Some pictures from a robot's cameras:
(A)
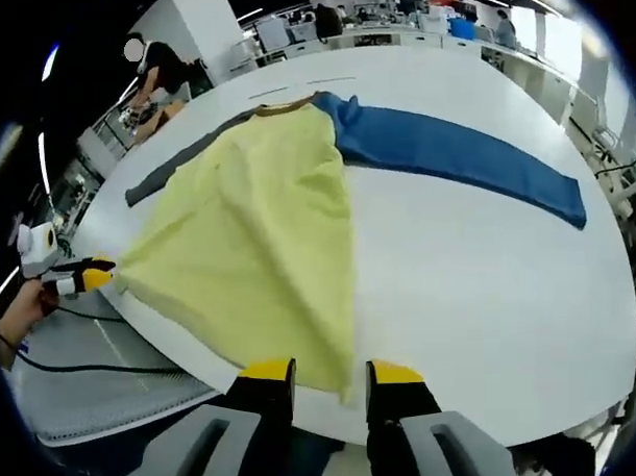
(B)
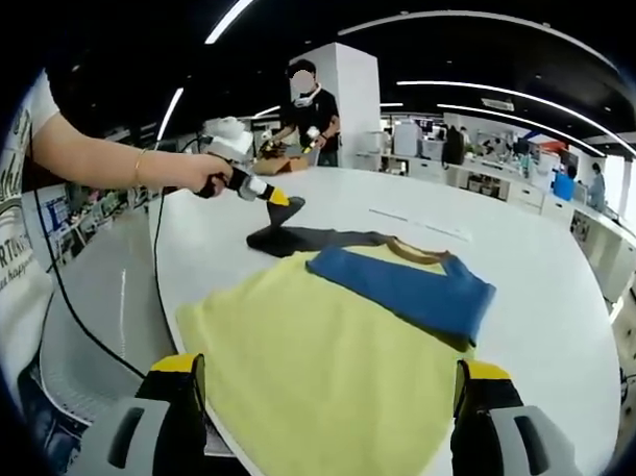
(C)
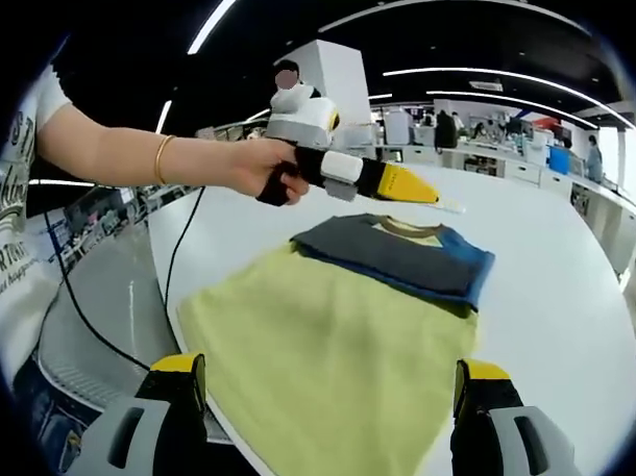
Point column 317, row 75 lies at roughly 252.1 cm from the camera.
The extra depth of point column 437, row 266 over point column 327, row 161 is 8.1 cm.
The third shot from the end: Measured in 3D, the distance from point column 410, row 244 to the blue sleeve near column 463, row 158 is 12.4 cm.
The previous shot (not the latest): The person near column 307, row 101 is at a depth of 145.9 cm.
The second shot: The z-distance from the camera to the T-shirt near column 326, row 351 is 21.8 cm.
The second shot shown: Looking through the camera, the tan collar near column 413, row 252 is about 38.7 cm away.
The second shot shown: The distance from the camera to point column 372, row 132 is 254.5 cm.
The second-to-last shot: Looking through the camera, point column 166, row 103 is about 331.5 cm away.
